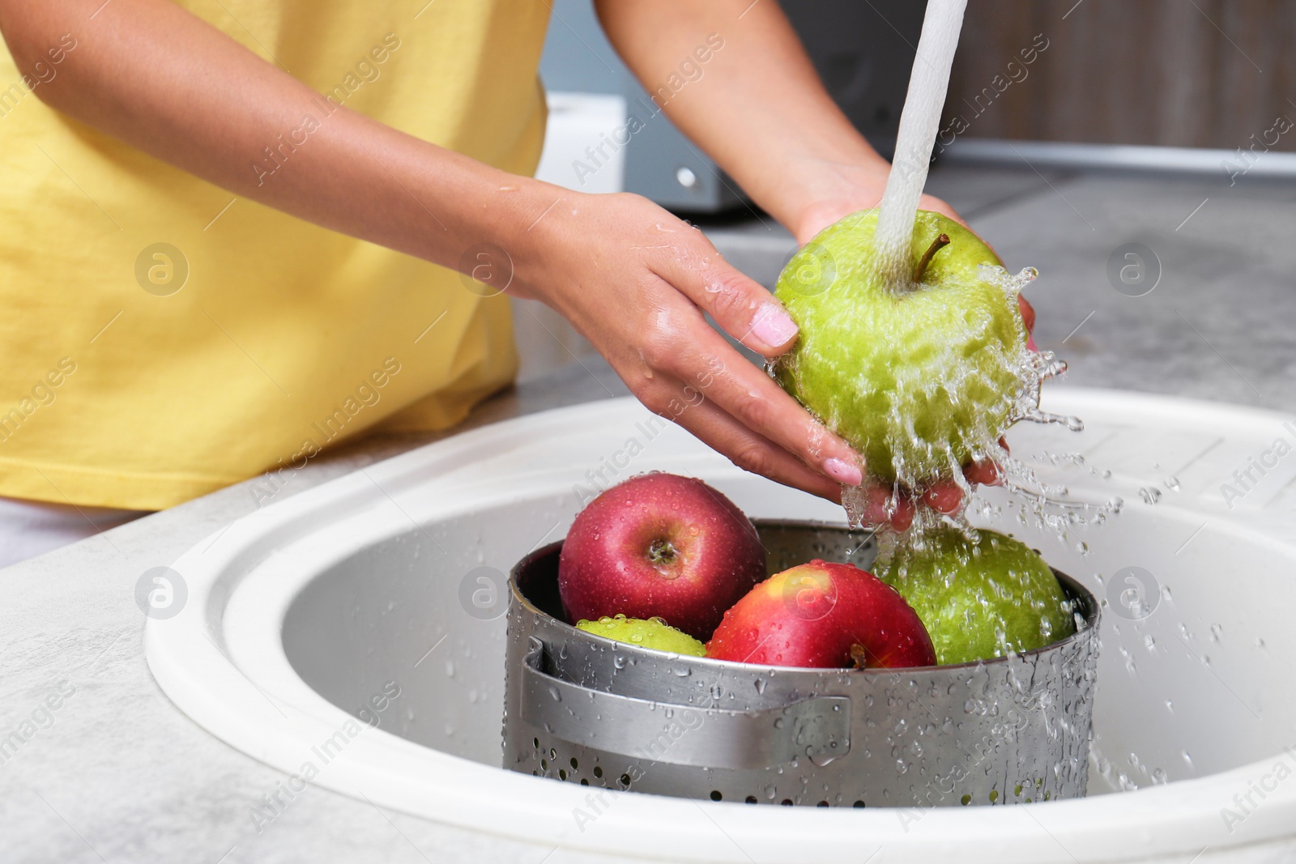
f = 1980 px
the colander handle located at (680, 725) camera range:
0.61 m
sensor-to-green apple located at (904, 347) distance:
0.67 m
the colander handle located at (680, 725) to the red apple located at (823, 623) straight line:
0.06 m
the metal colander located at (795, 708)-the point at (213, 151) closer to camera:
the metal colander located at (795, 708)
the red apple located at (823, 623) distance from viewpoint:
0.64 m
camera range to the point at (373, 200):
0.77 m
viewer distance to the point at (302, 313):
0.90 m
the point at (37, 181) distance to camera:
0.84 m
